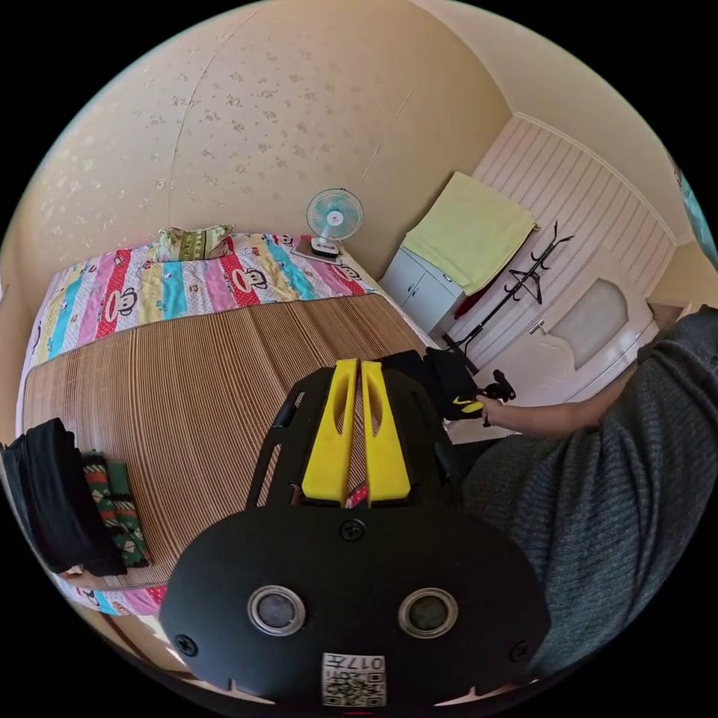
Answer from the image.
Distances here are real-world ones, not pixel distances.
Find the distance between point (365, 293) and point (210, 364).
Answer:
0.96 meters
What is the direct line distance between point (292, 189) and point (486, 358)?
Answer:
2.50 meters
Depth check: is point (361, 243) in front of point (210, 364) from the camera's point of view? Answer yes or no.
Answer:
No
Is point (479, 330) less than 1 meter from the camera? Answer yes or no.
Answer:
No
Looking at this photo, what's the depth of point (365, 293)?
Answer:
1.27 meters
